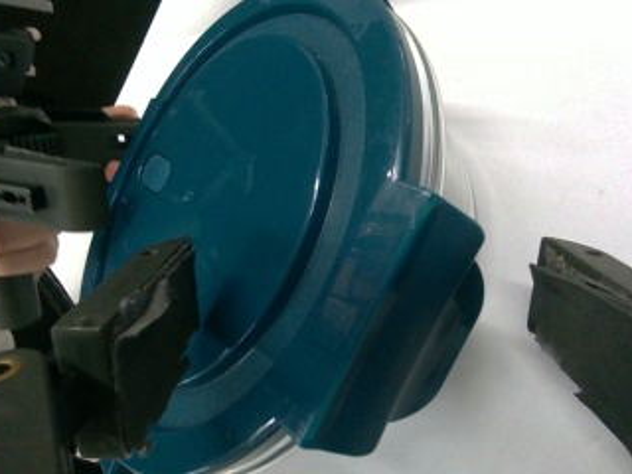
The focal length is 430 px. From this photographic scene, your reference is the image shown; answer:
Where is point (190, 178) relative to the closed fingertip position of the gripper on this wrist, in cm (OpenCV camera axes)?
(-5.0, -2.4, 1.9)

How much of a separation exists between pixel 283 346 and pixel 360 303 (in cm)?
2.1

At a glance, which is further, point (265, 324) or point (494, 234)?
point (494, 234)

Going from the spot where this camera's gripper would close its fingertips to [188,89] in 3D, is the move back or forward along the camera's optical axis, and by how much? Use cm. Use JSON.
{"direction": "forward", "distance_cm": 4.0}

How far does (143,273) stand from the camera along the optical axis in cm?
7.6

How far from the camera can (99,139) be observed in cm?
20.9

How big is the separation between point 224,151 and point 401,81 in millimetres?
57

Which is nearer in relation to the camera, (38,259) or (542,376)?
(542,376)

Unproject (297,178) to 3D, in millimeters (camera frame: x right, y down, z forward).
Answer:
(-4, -13, 97)

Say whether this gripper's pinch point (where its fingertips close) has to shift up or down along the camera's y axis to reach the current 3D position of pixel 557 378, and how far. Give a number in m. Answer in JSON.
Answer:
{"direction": "down", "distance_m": 0.032}

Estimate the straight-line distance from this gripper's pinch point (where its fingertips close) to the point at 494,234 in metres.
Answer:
0.052

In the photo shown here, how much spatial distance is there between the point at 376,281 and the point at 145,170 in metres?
0.114

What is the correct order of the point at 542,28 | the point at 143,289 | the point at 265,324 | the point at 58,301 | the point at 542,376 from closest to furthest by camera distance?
the point at 143,289, the point at 265,324, the point at 542,376, the point at 542,28, the point at 58,301

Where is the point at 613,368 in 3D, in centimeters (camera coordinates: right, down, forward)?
(4.9, 2.2, 6.9)

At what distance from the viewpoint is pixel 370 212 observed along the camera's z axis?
7.9cm

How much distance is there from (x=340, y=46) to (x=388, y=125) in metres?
0.031

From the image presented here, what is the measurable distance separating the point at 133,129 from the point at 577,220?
0.195 m

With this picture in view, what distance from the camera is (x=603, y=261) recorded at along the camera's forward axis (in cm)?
7.7

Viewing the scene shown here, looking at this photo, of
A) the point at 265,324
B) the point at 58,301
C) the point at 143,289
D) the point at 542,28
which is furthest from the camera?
the point at 58,301

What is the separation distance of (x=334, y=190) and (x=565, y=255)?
48 mm

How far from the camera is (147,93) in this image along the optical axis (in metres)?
0.386

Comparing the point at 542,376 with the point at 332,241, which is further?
the point at 542,376

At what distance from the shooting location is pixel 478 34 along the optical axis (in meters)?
0.163

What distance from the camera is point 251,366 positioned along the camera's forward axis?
0.091 metres

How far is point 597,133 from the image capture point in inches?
4.88

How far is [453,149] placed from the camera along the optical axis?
154 millimetres

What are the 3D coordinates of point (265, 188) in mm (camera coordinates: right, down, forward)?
(-12, -12, 104)
